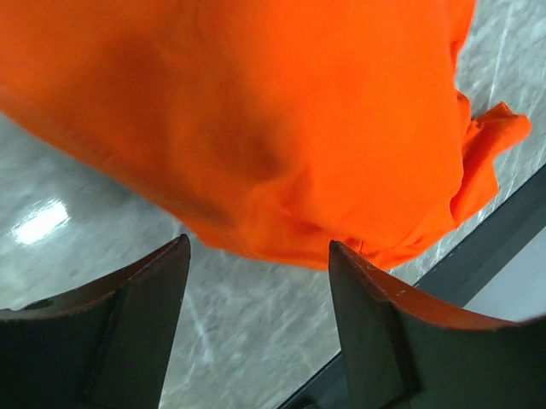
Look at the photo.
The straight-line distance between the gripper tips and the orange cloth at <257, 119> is 6.2 centimetres.
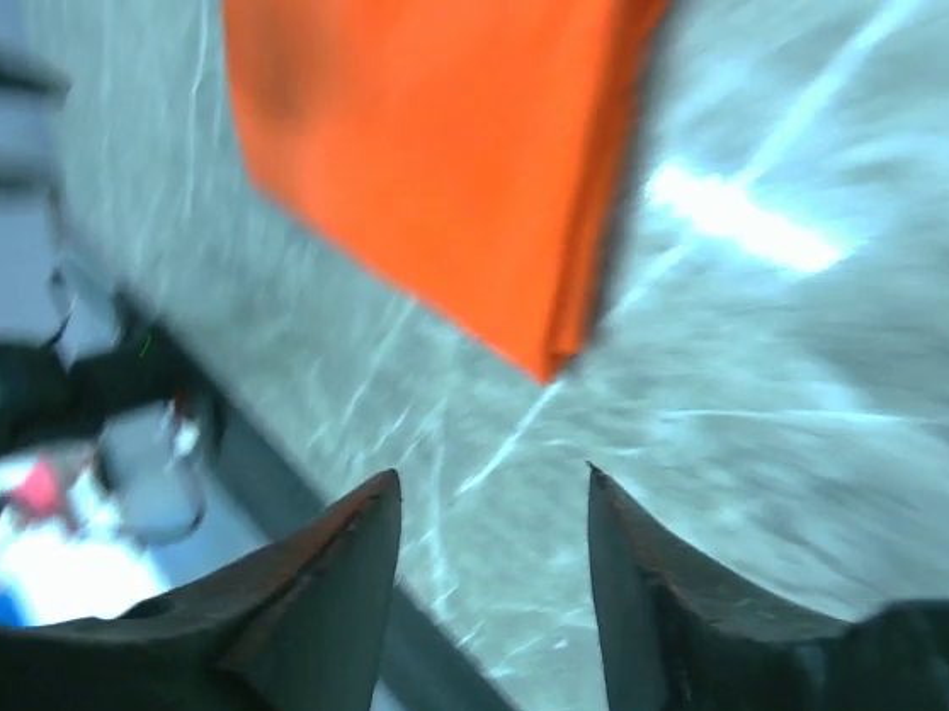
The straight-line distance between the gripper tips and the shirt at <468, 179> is 11.7 centimetres.
